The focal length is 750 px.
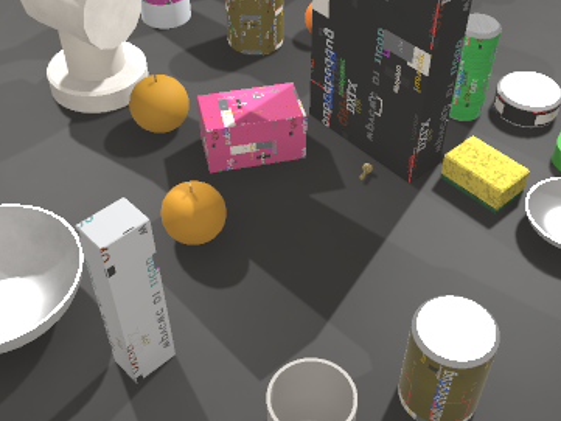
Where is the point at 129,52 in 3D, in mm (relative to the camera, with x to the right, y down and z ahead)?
(-208, -219, 1039)

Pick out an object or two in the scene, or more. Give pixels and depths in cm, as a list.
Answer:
- box (389, 11): 78.8 cm
- can (474, 67): 92.2 cm

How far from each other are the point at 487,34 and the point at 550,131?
17.1 cm

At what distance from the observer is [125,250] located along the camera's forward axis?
59.8 centimetres

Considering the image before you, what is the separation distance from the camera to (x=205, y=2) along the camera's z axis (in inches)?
47.09

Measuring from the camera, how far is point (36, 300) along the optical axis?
2.561 feet

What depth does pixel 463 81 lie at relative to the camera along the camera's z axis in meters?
0.940

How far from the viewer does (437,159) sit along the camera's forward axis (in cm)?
91.8

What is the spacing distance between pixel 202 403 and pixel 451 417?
0.228 m

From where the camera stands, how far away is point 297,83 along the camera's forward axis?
3.435ft

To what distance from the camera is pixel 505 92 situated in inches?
38.32

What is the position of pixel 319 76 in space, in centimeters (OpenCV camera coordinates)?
(4.9, -16.8, 94.0)

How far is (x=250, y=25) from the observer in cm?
105.0
